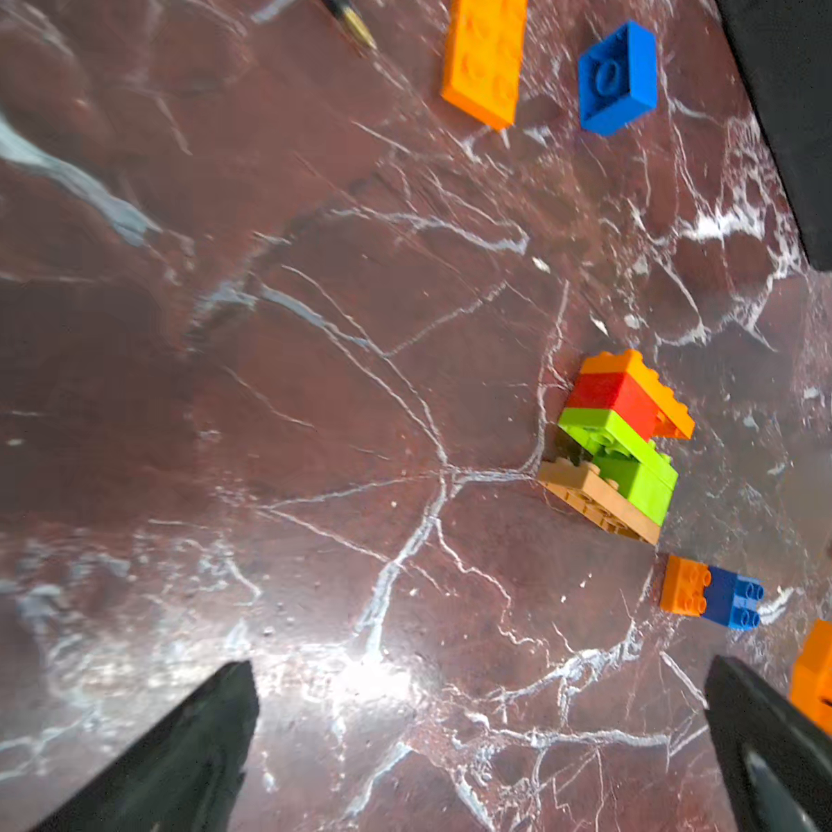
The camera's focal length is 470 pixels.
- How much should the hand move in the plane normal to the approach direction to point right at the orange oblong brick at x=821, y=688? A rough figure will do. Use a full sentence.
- To line the gripper up with the orange oblong brick at x=821, y=688 in its own frame, it should move 13 cm to the right and 8 cm down.
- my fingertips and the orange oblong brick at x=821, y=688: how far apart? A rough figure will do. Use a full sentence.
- Measured from the fingertips, the orange oblong brick at x=821, y=688 is 16 cm away.
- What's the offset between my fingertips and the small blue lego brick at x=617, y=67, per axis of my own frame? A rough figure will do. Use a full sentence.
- The displacement from the fingertips to the small blue lego brick at x=617, y=67 in the end-effector frame is 7 cm to the right, 13 cm up and 21 cm forward.
